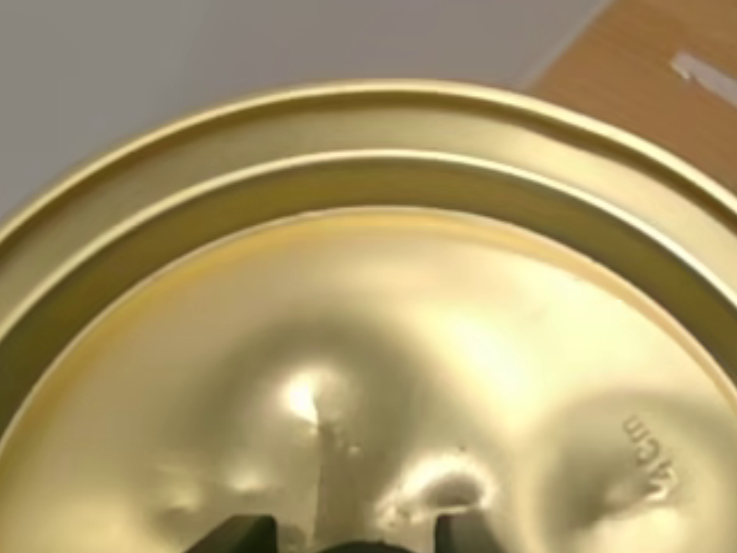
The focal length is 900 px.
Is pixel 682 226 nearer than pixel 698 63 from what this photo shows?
Yes

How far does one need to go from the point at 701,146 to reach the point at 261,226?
36.6 cm

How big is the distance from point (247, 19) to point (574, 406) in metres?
0.272

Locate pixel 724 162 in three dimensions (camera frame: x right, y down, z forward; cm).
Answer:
(18.2, -5.9, 44.8)

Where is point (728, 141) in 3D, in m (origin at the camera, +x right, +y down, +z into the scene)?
(0.186, -0.070, 0.451)

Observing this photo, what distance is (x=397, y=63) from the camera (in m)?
0.439

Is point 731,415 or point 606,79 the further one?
point 606,79

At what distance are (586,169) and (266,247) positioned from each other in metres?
0.053

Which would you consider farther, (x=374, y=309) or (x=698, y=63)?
(x=698, y=63)

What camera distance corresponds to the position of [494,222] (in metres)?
0.144

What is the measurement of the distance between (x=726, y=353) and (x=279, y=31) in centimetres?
28.7

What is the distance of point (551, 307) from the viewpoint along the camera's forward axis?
0.141 m

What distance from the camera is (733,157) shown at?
0.446 meters

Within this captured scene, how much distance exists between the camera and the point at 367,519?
138 mm

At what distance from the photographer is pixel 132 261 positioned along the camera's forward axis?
0.147 meters

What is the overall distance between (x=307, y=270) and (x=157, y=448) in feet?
0.121

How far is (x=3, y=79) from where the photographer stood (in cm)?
32.0

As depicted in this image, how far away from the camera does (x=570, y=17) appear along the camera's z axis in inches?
19.83

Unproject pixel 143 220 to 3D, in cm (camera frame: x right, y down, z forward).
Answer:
(-3.4, -0.9, 14.3)

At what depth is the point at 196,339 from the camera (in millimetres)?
146

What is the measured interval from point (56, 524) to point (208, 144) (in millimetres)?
65
